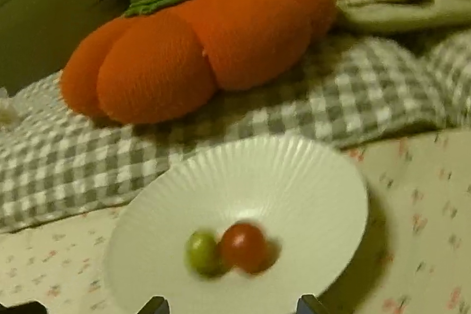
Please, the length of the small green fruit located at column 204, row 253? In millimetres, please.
37

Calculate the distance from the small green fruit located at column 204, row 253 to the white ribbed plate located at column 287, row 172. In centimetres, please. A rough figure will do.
10

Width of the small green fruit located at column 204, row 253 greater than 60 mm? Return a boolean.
False

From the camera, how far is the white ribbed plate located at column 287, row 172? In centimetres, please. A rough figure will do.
34

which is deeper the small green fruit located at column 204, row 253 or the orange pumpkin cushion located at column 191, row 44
orange pumpkin cushion

